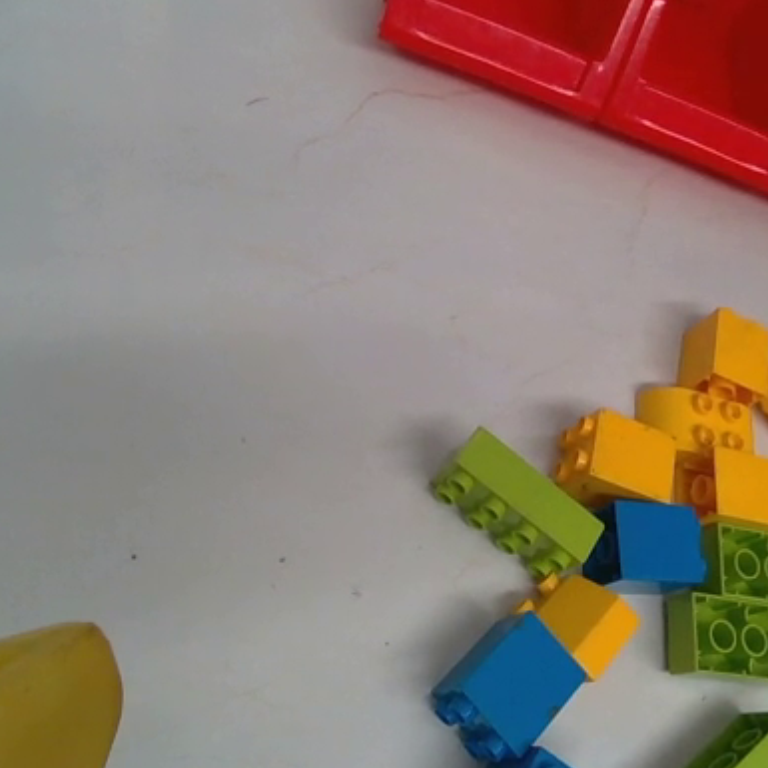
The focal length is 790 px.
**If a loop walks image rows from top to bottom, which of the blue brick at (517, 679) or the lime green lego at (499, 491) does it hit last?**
the blue brick

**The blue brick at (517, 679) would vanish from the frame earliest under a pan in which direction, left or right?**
left

